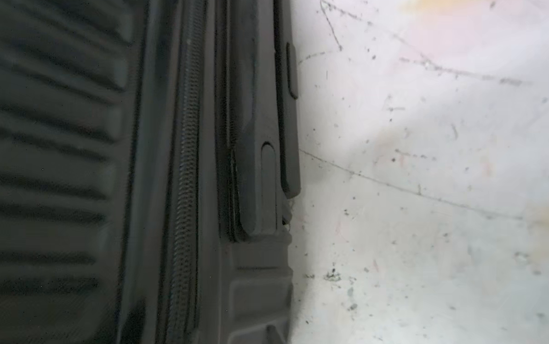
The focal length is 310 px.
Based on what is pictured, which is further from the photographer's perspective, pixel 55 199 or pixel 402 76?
pixel 402 76

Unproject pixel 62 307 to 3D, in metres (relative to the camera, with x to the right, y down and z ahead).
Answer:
(-0.065, 0.039, 0.086)

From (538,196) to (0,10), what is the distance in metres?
0.221

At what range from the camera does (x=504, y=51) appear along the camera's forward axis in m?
0.177

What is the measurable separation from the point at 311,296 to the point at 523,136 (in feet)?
0.449

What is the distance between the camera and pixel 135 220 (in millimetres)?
108

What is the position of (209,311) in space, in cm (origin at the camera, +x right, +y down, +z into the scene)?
(-2.7, 5.4, 12.6)

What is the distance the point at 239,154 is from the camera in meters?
0.155

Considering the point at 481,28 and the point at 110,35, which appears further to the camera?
the point at 481,28

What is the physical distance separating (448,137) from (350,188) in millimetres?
59

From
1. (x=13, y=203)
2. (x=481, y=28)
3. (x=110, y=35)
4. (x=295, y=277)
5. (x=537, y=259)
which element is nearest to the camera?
(x=13, y=203)

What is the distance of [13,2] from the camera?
8.5 centimetres

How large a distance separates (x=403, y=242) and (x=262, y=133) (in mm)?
98

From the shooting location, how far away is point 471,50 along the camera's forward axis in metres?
0.186

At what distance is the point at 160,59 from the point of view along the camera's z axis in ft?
0.408

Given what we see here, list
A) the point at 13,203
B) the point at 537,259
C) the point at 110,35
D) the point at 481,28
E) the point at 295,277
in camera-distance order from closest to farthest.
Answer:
1. the point at 13,203
2. the point at 110,35
3. the point at 537,259
4. the point at 481,28
5. the point at 295,277

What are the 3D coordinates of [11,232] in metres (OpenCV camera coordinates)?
(-0.076, 0.016, 0.079)

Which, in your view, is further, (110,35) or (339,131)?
(339,131)

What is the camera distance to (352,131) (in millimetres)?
216

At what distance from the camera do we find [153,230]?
0.366ft

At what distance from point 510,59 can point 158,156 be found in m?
0.179

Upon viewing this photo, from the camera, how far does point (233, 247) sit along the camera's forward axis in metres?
0.148
